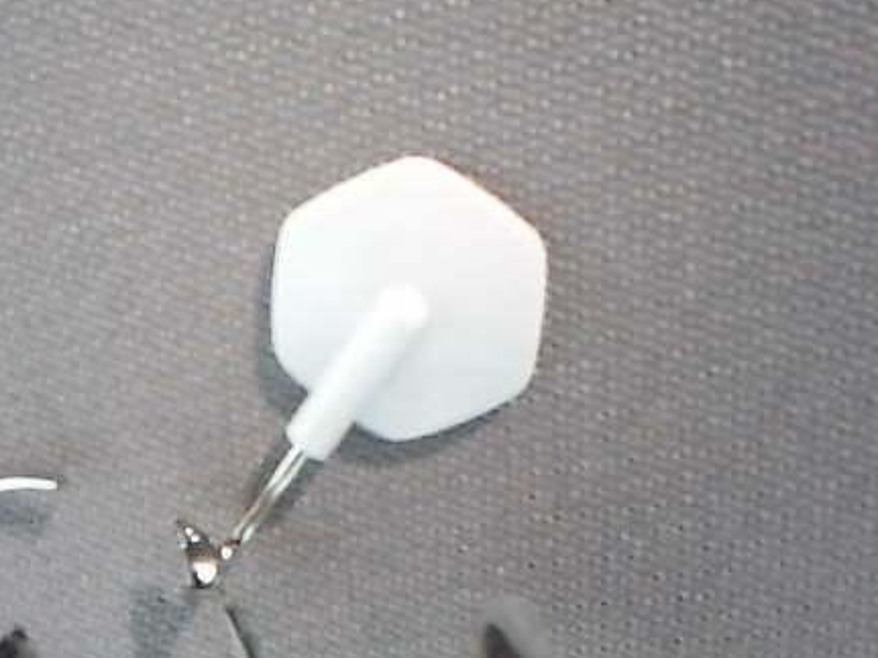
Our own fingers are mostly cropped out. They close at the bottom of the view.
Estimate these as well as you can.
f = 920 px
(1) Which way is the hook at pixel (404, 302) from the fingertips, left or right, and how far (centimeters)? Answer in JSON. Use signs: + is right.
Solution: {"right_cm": 1.4}
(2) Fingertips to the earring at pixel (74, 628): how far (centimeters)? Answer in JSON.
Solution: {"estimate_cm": 3.4}
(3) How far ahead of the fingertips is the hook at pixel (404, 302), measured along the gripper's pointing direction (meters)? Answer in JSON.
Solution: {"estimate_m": 0.020}
